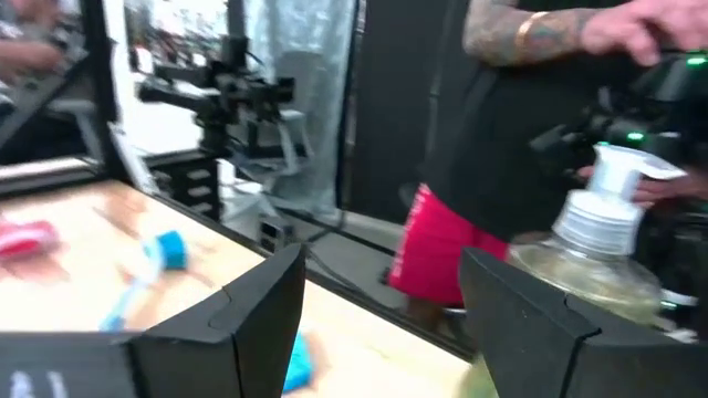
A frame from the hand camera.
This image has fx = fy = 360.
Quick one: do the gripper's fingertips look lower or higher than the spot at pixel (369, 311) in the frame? higher
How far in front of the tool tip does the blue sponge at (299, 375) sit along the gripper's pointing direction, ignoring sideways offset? roughly 14.8 cm
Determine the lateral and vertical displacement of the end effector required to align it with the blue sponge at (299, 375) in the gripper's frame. left 6.1 cm, down 19.6 cm
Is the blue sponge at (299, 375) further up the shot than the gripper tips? no
